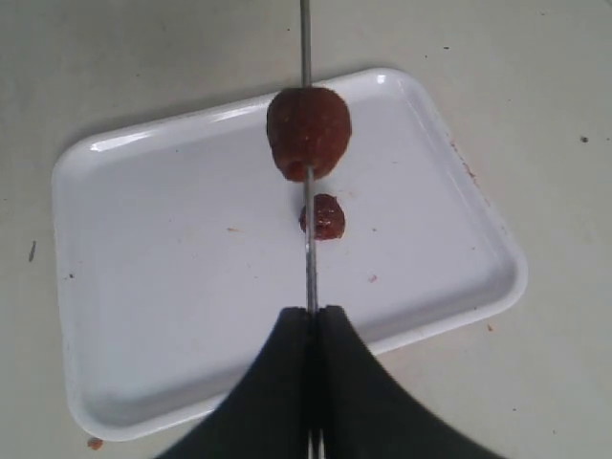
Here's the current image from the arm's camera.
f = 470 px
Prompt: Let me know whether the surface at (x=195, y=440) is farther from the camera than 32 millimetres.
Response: yes

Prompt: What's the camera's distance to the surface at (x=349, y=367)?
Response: 86 millimetres

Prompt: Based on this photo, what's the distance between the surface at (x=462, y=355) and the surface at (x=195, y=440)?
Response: 224 millimetres

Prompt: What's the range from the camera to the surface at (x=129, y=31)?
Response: 388 millimetres

